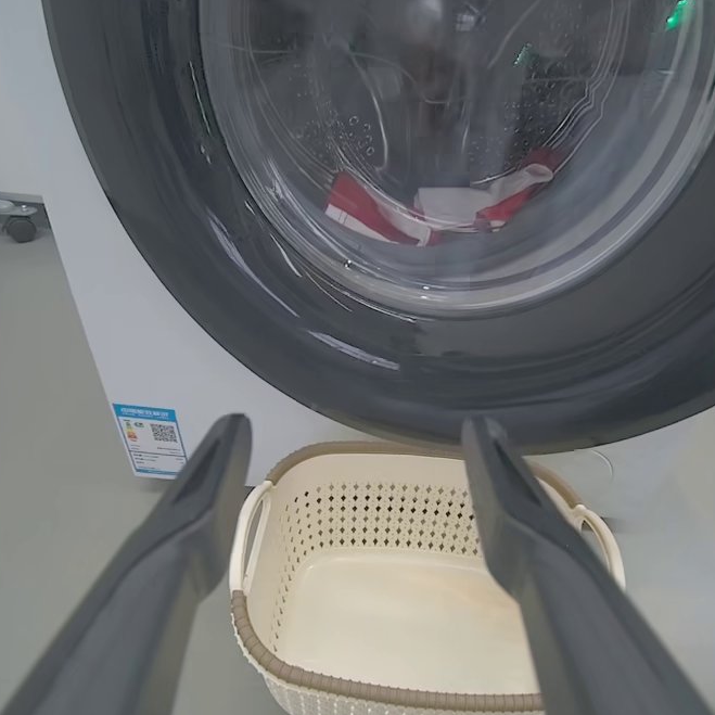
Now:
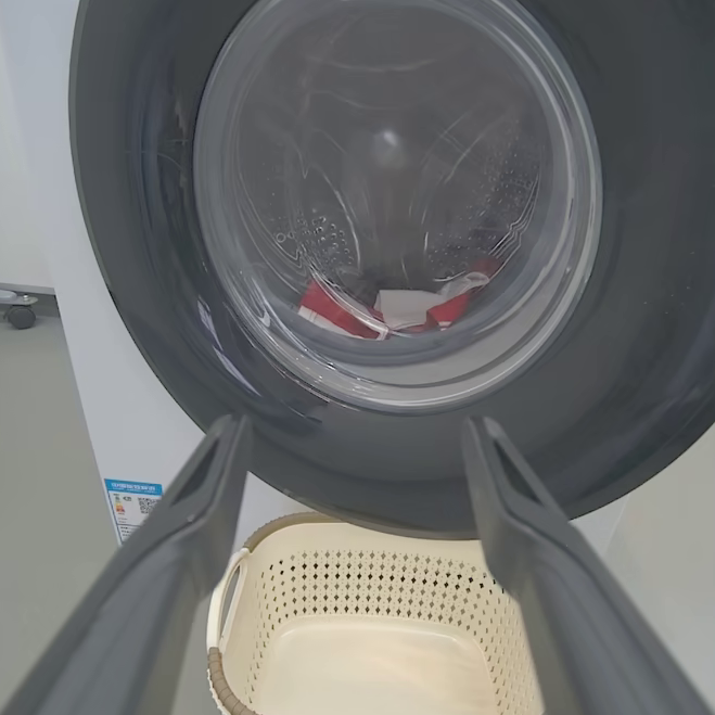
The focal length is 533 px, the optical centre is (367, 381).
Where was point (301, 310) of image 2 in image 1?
[328, 210]
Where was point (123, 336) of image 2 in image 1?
[121, 241]
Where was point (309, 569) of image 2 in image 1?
[336, 501]
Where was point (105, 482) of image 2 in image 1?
[114, 407]
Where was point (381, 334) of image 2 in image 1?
[422, 240]
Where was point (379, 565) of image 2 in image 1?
[411, 498]
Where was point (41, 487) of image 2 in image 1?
[50, 410]
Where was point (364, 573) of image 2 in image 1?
[395, 505]
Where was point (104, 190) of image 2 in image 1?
[85, 48]
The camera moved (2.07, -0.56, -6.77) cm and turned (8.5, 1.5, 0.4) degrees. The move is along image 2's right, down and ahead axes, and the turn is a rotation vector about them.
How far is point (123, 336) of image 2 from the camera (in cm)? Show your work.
In image 1: (121, 241)
Lens distortion: small
Without the rotation = (121, 241) rotated by (-8.5, -1.5, -0.4) degrees = (110, 323)
Shift in x = 110 - 123 = -13 px
Pixels from centre = 110 - 367 = -257 px
Depth = (focal length · move right - pixels from centre · move ahead) / shift = (533 · 2.07 - (-257) · (-6.77)) / (-13) = (1103.31 - 1739.89) / (-13) = -636.58 / (-13) = 49.0 cm
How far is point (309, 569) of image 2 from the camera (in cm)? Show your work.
In image 1: (336, 501)
Lens distortion: small
Without the rotation = (336, 501) rotated by (-8.5, -1.5, -0.4) degrees = (321, 588)
Shift in y = 588 - 569 = 19 px
Pixels from centre = 588 - 381 = 207 px
Depth = (focal length · move down - pixels from centre · move ahead) / shift = (533 · (-0.56) - 207 · (-6.77)) / 19 = (-298.48 - (-1401.39)) / 19 = 1102.91 / 19 = 58.0 cm
